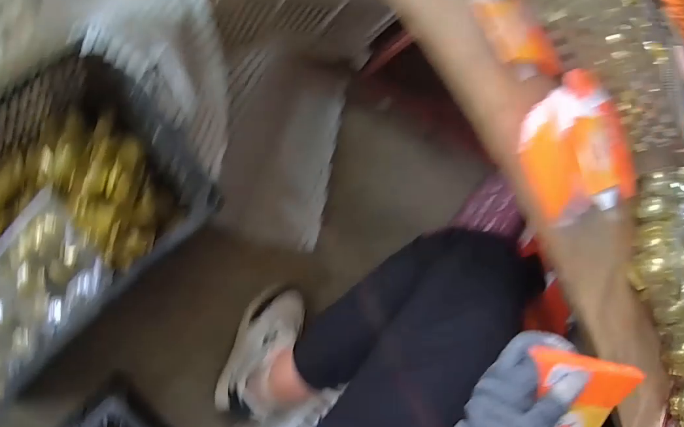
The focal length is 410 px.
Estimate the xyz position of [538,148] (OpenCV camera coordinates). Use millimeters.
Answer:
(187, -68, 354)

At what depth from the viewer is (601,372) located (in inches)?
9.94

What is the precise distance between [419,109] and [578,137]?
0.639m

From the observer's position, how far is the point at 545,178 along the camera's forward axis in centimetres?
36.2

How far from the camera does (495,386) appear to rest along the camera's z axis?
0.885 ft

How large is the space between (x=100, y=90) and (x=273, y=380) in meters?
0.529

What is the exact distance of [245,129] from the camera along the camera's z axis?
749 millimetres

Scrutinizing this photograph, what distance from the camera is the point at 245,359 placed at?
23.15 inches

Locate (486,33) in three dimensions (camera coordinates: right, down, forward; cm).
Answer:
(14.9, -19.8, 38.3)

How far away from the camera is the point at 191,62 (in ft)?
1.979

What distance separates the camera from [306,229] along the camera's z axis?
75.8 cm

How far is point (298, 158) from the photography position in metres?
0.781

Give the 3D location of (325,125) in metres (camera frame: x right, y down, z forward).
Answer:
(-0.036, -0.182, 0.821)

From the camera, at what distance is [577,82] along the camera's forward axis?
1.315 feet
